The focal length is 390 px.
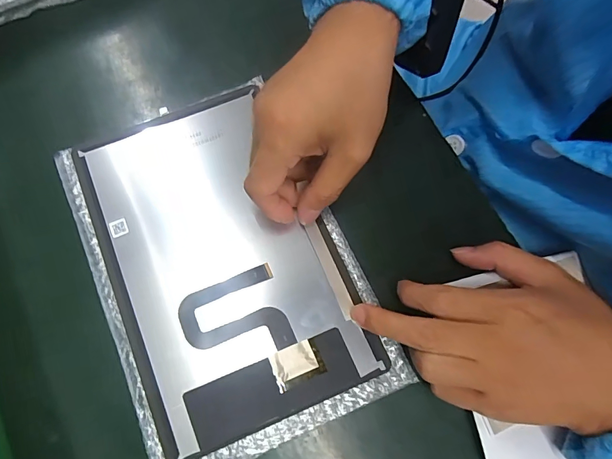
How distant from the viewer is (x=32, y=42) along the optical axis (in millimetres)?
337

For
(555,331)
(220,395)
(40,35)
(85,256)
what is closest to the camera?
(555,331)

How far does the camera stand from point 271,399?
0.262 meters

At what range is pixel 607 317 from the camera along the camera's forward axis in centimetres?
24.9

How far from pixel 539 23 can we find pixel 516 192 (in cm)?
11.2

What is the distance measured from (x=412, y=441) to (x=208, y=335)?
156mm

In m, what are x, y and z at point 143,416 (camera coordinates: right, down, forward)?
(-0.112, 0.128, 0.255)

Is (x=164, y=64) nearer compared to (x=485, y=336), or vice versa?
(x=485, y=336)

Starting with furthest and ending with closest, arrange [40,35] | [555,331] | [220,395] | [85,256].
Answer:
[40,35], [85,256], [220,395], [555,331]

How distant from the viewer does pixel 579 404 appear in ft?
0.778

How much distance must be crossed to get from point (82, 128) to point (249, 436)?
0.904 feet

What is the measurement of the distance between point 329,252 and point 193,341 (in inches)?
4.69

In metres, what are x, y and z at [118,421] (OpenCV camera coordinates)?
(-0.132, 0.134, 0.259)

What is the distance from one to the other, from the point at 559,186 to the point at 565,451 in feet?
0.561

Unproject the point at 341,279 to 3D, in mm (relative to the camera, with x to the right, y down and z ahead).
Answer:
(25, 37, 292)

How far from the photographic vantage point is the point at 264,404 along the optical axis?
26.0 centimetres

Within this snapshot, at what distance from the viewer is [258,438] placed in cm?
25.6

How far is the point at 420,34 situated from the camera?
0.270m

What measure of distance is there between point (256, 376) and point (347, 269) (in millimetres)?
101

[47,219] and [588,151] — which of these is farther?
[47,219]

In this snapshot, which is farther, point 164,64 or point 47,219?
point 164,64

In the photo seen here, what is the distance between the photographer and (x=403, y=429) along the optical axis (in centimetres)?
26.9

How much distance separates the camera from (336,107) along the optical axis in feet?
0.776
